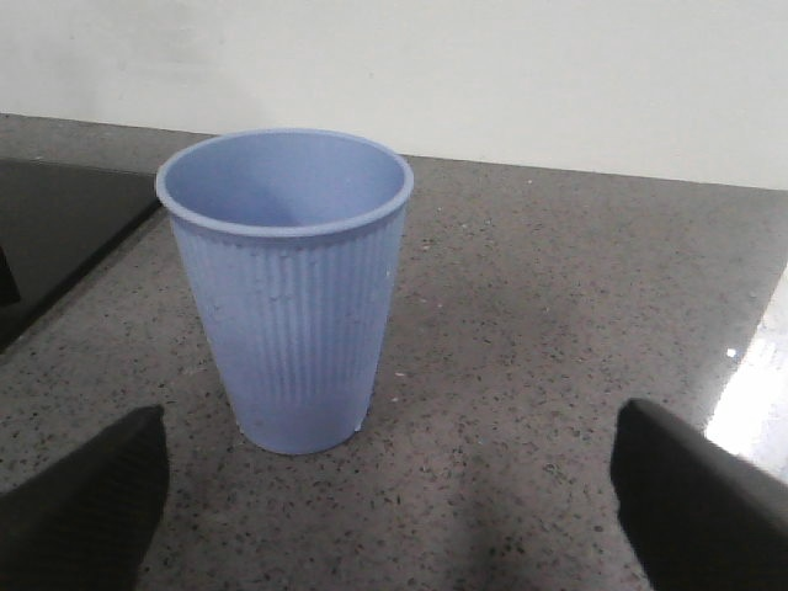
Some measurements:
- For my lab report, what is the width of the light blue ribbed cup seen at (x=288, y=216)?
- It measures about 6.8 centimeters.
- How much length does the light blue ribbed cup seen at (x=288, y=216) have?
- Probably 11.6 centimeters.
